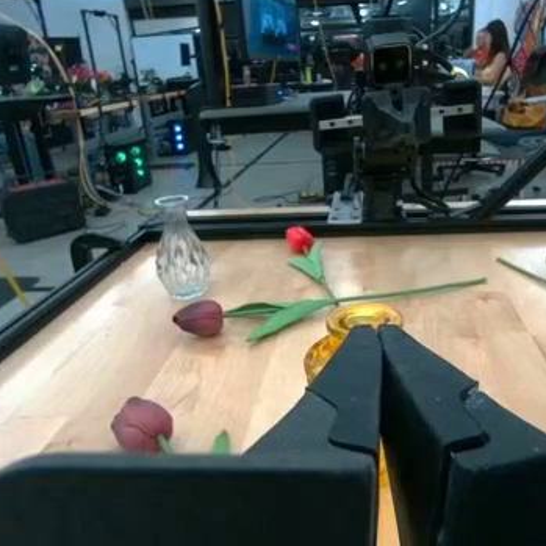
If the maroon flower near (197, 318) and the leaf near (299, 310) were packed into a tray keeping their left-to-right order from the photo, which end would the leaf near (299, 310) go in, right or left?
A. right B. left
A

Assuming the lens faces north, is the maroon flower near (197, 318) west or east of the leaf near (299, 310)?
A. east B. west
B

